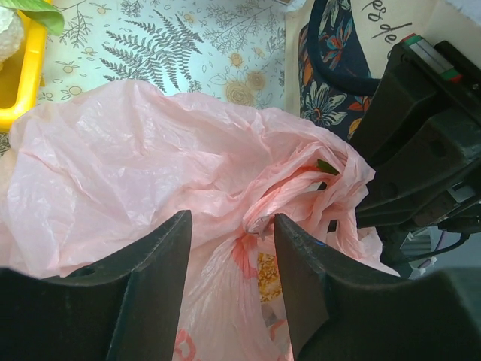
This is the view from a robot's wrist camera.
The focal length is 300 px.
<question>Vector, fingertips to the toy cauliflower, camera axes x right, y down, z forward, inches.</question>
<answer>(-6.4, -6.1, 3.3)</answer>
